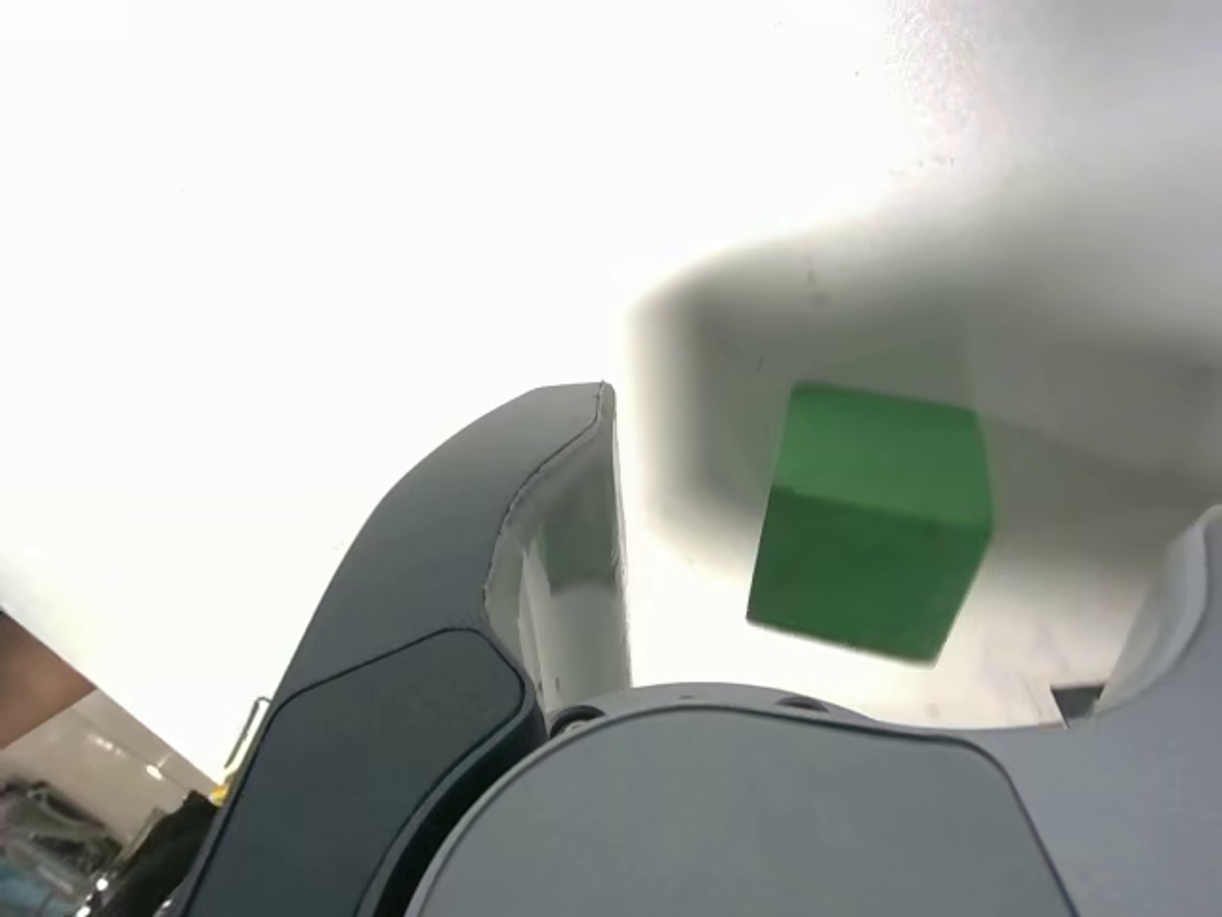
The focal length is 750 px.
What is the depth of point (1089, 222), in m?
0.133
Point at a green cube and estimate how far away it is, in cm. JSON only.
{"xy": [881, 507], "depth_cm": 13.6}
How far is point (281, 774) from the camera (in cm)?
6.4
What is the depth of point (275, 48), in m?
0.159
